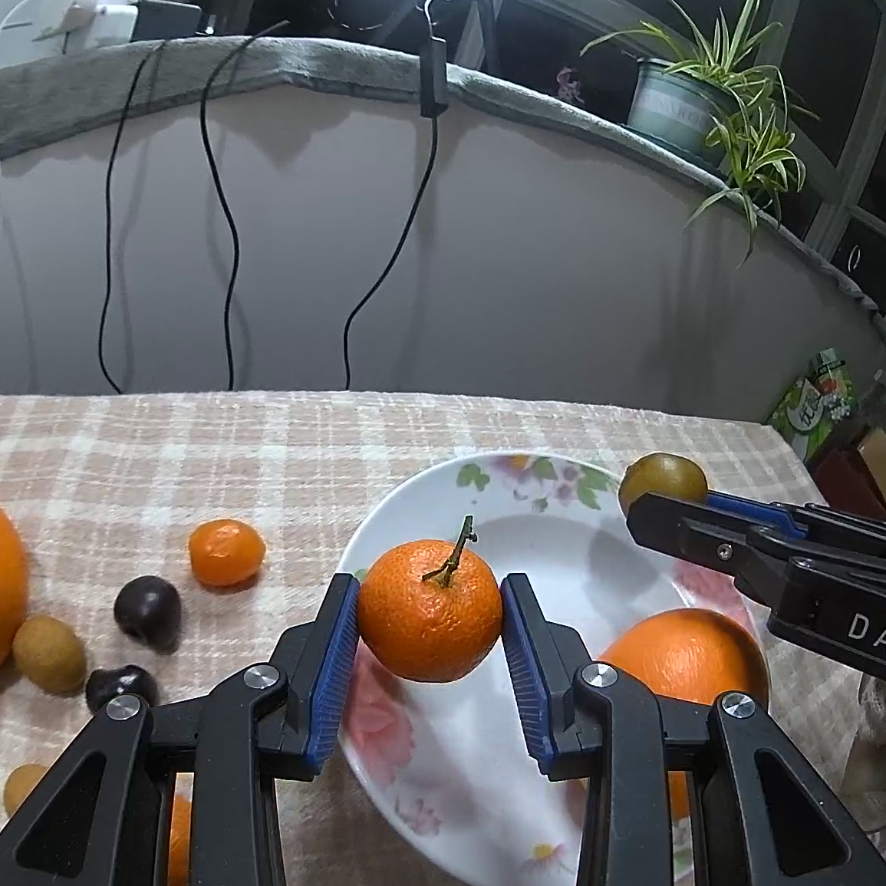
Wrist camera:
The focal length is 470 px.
Which thirds line could the brown kiwi-like fruit near (49, 654) reach without crossing the centre of the frame: right or left?
=> Left
Would a camera move just long enough to touch the brown kiwi-like fruit near (49, 654) be too short to touch the small mandarin near (227, 552)?
=> Yes
Which way does the small mandarin near (227, 552) travel if it's shoved inward, toward the photo's middle, right or left?
=> Right
Suppose the small mandarin near (227, 552) is moved to where the brown kiwi-like fruit near (49, 654) now sits. Which way does it go in the image, right or left?
=> Left
